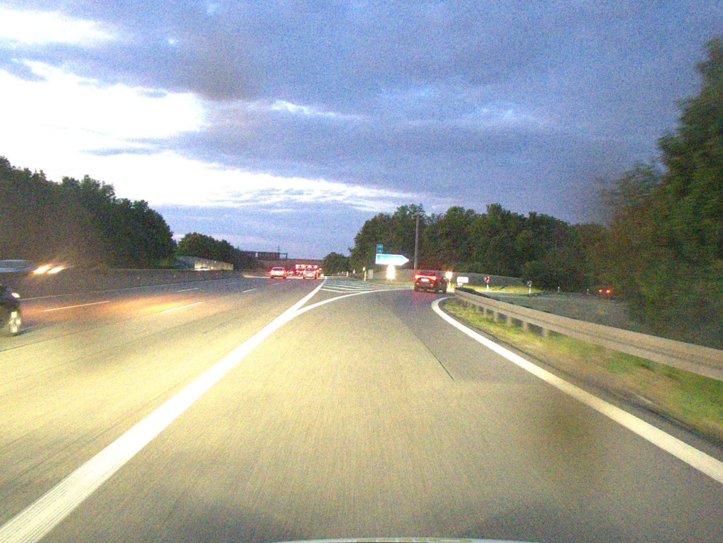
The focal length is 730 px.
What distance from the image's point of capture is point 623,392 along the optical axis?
9129 millimetres

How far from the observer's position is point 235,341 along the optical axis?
46.7 ft

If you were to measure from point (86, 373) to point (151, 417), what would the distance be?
11.2ft

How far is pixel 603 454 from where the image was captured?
601cm

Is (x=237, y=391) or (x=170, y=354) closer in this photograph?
(x=237, y=391)

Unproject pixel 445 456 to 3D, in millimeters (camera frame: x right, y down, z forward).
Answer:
(678, 1420, 5884)

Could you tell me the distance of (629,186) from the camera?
22.3 m

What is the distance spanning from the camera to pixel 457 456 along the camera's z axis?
5900mm

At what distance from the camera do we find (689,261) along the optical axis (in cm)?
1927

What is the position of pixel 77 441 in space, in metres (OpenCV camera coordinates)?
(-2.43, 1.38, 6.30)

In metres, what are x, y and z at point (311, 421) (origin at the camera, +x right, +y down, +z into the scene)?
(-0.49, 1.40, 7.18)

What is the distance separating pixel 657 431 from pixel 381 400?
9.61 ft

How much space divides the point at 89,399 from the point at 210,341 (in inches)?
251

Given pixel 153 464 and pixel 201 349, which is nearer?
pixel 153 464

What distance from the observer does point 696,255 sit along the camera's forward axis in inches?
740

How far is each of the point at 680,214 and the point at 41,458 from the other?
17669 millimetres

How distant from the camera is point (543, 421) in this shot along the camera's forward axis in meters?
7.24

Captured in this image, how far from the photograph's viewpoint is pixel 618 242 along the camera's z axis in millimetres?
24212

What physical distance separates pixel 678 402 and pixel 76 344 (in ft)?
34.2

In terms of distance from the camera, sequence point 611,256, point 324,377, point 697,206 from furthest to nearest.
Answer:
1. point 611,256
2. point 697,206
3. point 324,377

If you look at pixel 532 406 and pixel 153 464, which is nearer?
pixel 153 464

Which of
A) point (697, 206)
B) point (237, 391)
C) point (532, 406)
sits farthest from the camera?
point (697, 206)

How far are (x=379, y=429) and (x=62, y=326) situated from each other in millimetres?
12844
